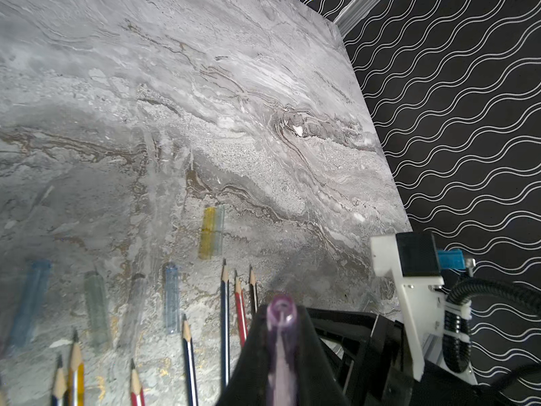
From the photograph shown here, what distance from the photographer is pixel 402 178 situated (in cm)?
54.0

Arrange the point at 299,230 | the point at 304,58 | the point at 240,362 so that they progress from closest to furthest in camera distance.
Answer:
the point at 240,362 < the point at 299,230 < the point at 304,58

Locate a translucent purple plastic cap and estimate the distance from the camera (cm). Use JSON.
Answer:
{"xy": [282, 351], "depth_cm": 8.1}

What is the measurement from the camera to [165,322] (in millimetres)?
186

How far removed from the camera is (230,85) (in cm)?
29.1

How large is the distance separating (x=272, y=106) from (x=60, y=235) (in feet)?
0.884

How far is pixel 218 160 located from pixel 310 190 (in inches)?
5.57

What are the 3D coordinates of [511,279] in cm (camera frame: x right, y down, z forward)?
(46.1, 13.7, 41.1)

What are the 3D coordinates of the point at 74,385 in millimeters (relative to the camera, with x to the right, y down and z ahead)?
(-117, 103, 149)

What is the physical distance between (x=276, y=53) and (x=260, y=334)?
401mm

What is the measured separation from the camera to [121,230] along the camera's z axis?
18.5cm

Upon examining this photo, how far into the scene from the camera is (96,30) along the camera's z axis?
210mm

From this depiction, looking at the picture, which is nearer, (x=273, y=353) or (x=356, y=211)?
(x=273, y=353)

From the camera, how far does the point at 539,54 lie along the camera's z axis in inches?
13.44

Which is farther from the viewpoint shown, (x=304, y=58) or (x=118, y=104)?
(x=304, y=58)

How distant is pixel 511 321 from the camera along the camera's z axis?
1.388ft

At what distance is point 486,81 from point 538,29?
0.287 ft

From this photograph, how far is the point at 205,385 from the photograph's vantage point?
0.192m
